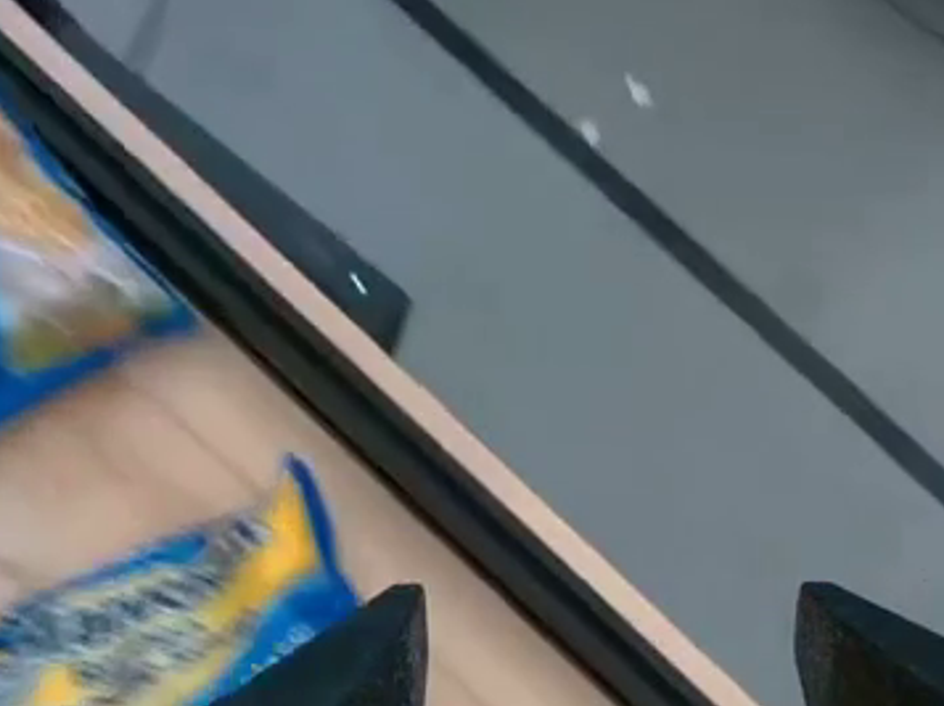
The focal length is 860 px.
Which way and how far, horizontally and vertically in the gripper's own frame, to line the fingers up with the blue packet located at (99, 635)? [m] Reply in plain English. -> In gripper coordinates, pointing the fingers straight at the blue packet located at (99, 635) calls for a shift of 0.141 metres to the left and 0.079 metres down.
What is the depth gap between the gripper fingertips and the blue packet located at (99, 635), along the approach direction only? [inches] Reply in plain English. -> Moving straight along its axis, the tool tip reaches the level of the blue packet located at (99, 635) after 4.8 inches.
